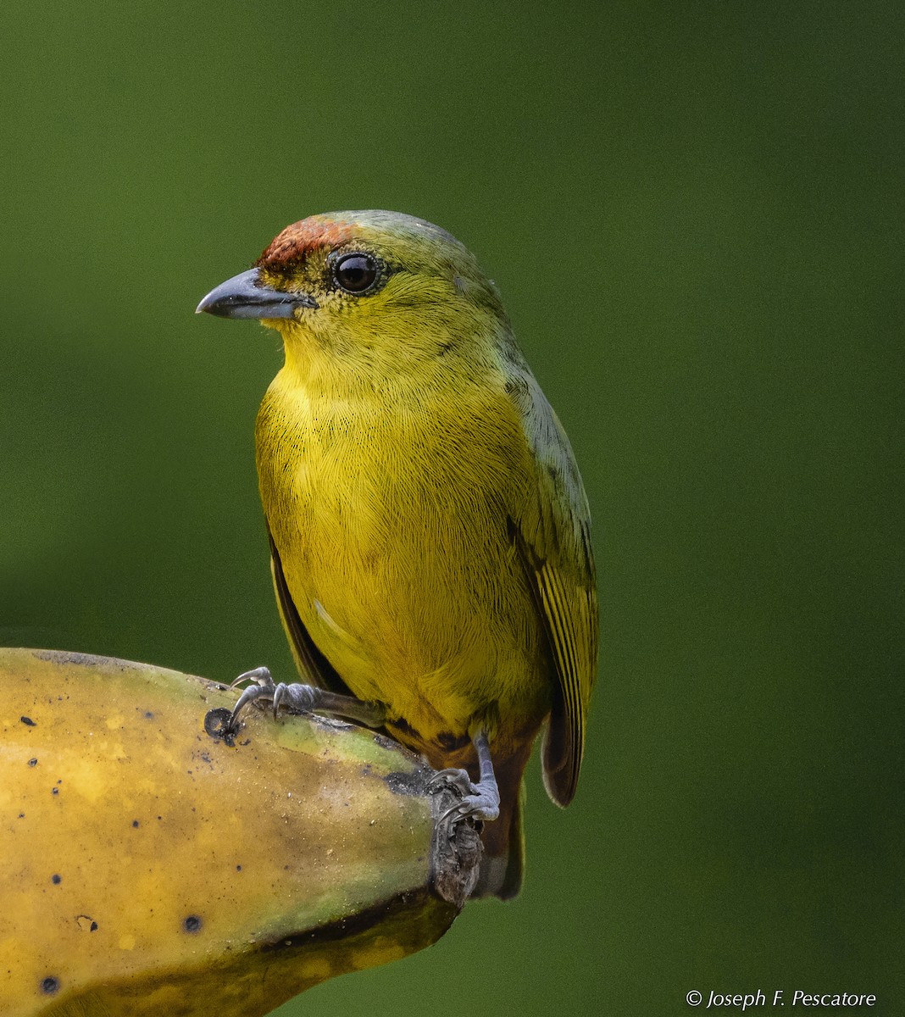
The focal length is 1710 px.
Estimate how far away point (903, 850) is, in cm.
26.2
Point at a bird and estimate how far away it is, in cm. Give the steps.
Pixel: (421, 514)
Edges: (335, 214), (518, 891)
Span in the image = sqrt((518 - 335)^2 + (891 - 214)^2) = 701 px
Physical span ≈ 8.8 cm
Distance = focal length * physical span / span in the image = 1710 * 8.8 / 701 = 21.5 cm
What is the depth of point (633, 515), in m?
0.253
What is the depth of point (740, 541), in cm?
25.7
